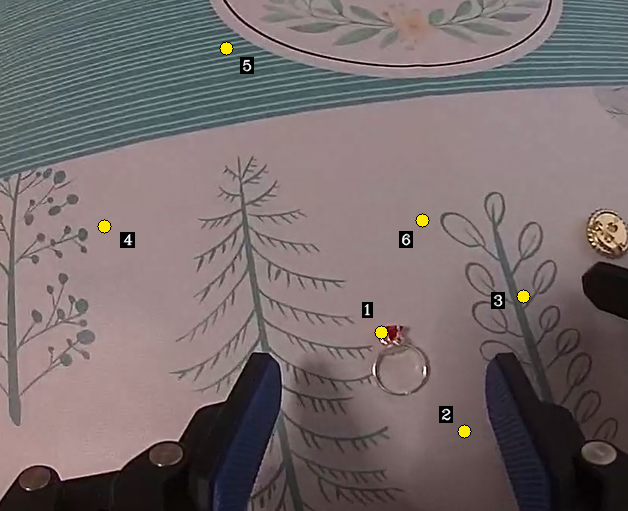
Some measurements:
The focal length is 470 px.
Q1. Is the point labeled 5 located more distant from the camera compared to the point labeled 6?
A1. yes

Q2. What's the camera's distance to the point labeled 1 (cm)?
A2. 14.8

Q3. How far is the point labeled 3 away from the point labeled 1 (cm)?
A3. 5.1

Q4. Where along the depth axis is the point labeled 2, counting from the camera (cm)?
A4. 13.4

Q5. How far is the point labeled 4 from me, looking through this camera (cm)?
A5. 17.0

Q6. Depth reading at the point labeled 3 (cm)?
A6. 15.0

